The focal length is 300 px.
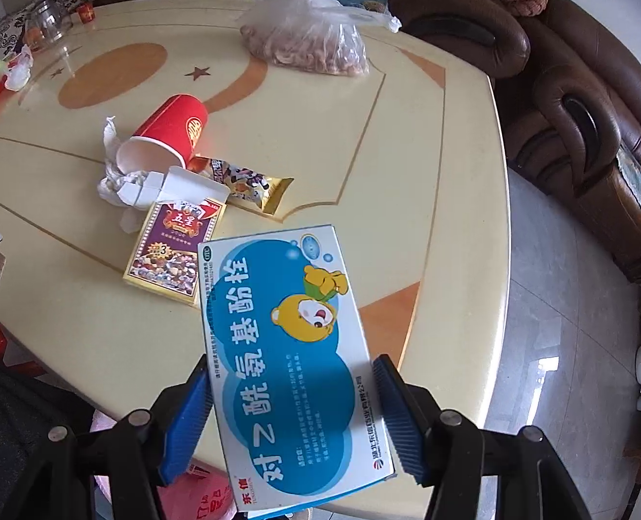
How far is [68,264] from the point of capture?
0.707 feet

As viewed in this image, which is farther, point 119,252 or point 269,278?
point 119,252

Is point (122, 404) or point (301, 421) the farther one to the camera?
point (122, 404)

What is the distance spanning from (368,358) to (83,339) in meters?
0.245

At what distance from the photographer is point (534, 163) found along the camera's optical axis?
1001 millimetres

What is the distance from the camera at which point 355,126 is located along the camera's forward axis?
0.335 meters

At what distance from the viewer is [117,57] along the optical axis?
0.348 m

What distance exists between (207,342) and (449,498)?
0.301ft

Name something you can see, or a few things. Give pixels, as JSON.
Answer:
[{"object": "brown leather sofa", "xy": [591, 102]}]

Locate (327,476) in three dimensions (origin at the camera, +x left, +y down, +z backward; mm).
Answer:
(-4, 73, -83)

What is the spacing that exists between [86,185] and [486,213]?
18.27 inches

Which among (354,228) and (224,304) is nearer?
(224,304)

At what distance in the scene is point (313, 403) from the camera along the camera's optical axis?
0.310ft

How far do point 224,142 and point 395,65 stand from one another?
335 millimetres

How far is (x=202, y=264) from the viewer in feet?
0.374

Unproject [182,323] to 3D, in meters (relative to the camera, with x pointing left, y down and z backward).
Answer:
(0.111, 0.050, -0.220)

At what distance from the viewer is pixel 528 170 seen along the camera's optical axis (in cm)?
104.8

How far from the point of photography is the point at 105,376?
0.189 m
